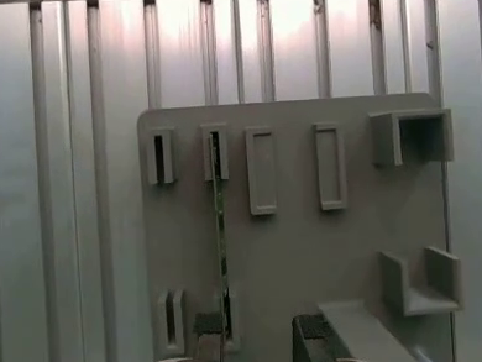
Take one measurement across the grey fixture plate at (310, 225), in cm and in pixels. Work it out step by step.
True size ~ 20.7 cm
Edge pixels: (148, 267), (445, 249)
Size in the image = sqrt((445 - 148)**2 + (267 - 249)**2) = 298 px
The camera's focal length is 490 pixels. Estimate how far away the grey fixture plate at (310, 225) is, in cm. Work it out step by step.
Depth = focal length * true size / size in the image = 490 * 20.7 / 298 = 34.0 cm
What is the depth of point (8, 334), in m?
0.338
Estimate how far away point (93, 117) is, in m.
0.344
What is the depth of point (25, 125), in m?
0.341
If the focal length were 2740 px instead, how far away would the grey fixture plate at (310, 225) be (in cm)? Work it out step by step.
Depth = focal length * true size / size in the image = 2740 * 20.7 / 298 = 190.3 cm
